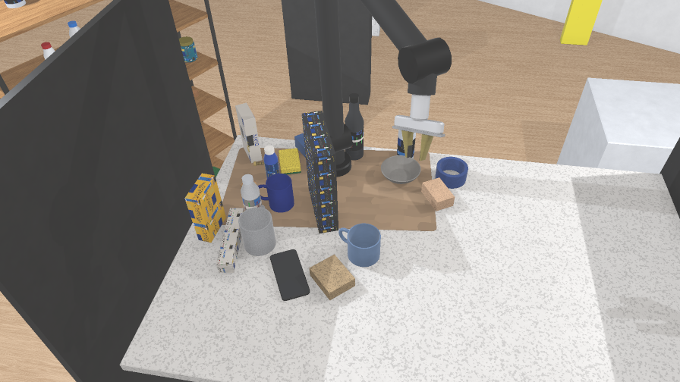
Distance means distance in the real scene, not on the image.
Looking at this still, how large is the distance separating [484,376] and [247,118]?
981 mm

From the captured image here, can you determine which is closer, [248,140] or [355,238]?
[355,238]

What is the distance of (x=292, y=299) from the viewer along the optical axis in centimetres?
130.2

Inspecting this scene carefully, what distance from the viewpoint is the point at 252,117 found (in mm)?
1578

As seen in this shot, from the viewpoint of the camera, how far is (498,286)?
4.318 ft

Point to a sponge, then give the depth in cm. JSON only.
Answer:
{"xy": [289, 161], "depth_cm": 164.7}

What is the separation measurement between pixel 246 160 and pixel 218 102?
0.996 meters

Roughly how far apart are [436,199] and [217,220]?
0.633m

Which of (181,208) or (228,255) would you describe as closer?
(228,255)

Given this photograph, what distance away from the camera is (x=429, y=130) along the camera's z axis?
110.4 cm

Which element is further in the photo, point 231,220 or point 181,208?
point 181,208

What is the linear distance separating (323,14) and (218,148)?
1.542m

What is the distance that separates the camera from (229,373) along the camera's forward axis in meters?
1.165

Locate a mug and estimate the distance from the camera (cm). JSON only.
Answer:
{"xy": [363, 239], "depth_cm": 142.5}

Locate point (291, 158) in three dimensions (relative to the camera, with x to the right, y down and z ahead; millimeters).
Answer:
(-156, -107, 1660)

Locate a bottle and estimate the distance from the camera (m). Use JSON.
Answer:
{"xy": [250, 192], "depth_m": 1.417}

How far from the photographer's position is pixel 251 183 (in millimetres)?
1407

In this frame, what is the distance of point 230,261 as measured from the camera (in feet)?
4.408

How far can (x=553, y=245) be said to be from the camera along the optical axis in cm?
141.0

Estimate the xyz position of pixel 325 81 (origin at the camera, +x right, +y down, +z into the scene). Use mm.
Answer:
(-39, -304, 1417)
